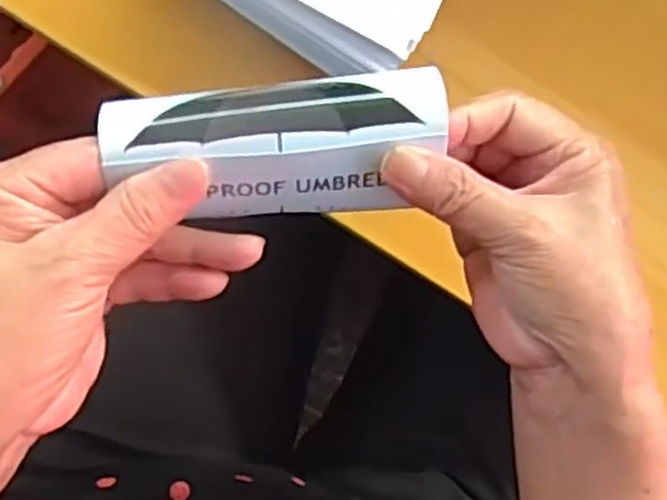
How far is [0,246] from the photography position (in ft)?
0.820

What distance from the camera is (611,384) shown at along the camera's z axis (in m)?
0.279

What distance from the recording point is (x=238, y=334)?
17.47 inches

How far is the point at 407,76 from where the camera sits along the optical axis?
0.282 metres

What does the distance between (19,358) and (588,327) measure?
0.187 m

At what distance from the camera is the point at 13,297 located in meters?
0.244

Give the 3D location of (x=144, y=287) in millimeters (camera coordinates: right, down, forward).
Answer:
(-70, 14, 295)

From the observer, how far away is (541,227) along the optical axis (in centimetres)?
27.1

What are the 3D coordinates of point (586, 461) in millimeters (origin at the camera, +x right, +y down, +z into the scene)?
(95, 80, 300)

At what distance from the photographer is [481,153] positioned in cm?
30.7

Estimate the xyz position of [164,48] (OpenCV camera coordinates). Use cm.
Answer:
(-7.9, -9.4, 37.0)

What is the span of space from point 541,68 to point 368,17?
11.1 cm

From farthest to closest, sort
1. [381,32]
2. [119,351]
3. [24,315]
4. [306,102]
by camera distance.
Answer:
1. [119,351]
2. [381,32]
3. [306,102]
4. [24,315]

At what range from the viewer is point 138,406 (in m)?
0.413

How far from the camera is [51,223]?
26.0 centimetres

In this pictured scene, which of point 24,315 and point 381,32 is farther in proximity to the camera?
point 381,32

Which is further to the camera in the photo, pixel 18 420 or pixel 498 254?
pixel 498 254

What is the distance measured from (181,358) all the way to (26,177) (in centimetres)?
18.5

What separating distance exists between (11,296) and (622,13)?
1.082 feet

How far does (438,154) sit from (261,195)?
0.064 metres

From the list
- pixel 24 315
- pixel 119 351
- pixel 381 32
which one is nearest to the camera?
pixel 24 315

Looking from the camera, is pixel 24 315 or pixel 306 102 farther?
pixel 306 102

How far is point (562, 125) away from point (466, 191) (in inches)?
1.84
